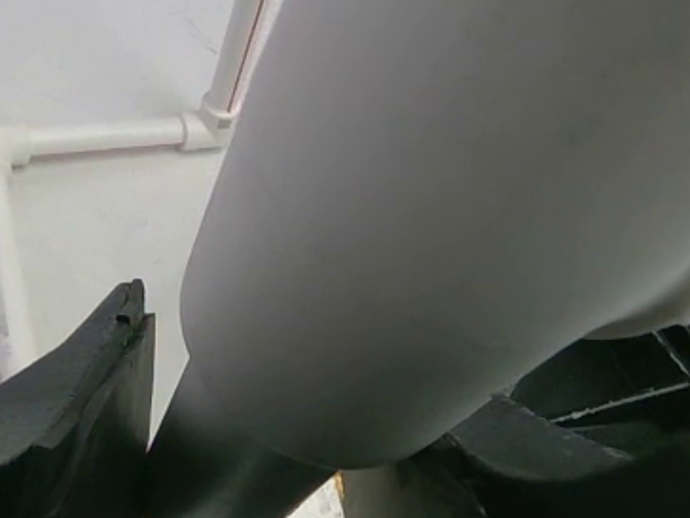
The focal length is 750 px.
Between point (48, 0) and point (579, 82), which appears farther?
point (48, 0)

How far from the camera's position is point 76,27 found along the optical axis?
666 millimetres

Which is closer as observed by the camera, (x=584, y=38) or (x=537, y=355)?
(x=584, y=38)

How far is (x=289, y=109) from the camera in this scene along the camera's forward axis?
0.069m

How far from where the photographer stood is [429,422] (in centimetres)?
8.3

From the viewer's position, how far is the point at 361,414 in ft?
0.280

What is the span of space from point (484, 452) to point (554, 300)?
17mm

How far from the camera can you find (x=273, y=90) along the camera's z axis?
0.071m

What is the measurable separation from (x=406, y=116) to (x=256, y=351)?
0.120ft

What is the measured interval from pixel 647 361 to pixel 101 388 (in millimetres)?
179

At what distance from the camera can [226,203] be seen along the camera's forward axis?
0.083m

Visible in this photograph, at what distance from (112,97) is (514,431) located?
2.022ft

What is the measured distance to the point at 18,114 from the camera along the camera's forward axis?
23.13 inches

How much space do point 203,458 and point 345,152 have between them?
0.063 m

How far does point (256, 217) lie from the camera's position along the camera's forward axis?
7.7cm

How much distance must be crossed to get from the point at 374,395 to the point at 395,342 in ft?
0.033

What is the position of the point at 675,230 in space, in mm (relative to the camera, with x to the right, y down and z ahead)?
(26, -2, 61)

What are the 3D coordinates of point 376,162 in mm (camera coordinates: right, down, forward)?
(3, -8, 63)

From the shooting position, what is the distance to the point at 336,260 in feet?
0.231

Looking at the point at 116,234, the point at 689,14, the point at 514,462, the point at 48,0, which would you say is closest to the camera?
the point at 689,14

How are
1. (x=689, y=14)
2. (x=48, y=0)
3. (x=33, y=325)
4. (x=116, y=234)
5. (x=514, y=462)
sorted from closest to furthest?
(x=689, y=14) < (x=514, y=462) < (x=33, y=325) < (x=116, y=234) < (x=48, y=0)

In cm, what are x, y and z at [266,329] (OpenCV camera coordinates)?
(-0.9, 0.8, 8.1)
